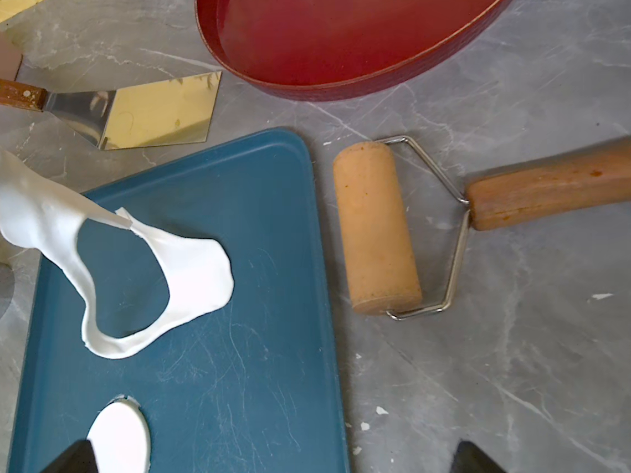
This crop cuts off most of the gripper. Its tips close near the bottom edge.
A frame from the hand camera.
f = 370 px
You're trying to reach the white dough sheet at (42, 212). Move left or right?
Left
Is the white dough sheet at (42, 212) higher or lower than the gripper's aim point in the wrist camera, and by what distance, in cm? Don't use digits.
Up: two centimetres
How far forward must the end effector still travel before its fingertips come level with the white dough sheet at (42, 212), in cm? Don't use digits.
Ten centimetres
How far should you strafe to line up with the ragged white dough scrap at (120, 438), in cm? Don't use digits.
Left: eleven centimetres
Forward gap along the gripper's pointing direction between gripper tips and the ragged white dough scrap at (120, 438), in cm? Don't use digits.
Twelve centimetres
